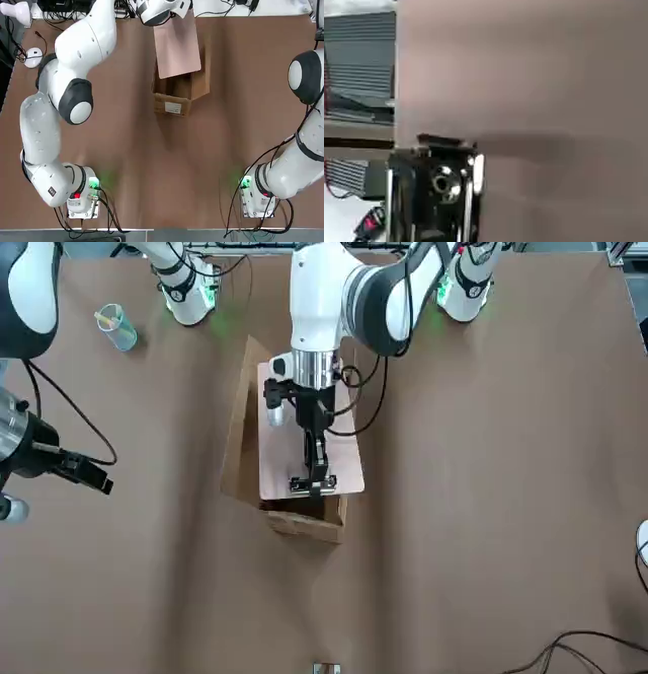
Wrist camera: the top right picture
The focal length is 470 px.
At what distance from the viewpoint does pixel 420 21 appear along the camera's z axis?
12.2 centimetres

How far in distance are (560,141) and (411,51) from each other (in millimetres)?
44

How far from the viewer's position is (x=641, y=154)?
11.2cm

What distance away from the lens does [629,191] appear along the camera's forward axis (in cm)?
11.4

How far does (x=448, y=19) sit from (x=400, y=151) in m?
0.04

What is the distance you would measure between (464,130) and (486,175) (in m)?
0.01

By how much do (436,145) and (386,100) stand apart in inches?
21.43

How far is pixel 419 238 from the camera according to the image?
11.8cm

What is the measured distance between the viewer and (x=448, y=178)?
0.377ft

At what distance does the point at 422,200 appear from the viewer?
0.384ft

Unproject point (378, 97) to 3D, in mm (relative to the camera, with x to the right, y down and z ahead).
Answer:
(-150, -32, 644)

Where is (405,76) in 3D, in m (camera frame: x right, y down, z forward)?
(-0.022, -0.012, 0.125)

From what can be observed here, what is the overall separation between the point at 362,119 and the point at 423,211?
566mm

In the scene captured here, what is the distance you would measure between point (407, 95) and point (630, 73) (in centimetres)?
5.5

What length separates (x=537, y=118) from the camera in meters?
0.12

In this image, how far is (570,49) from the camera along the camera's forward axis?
113mm

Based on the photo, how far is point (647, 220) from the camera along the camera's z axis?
0.11 metres

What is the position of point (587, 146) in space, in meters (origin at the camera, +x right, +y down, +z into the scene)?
(0.023, 0.006, 0.114)
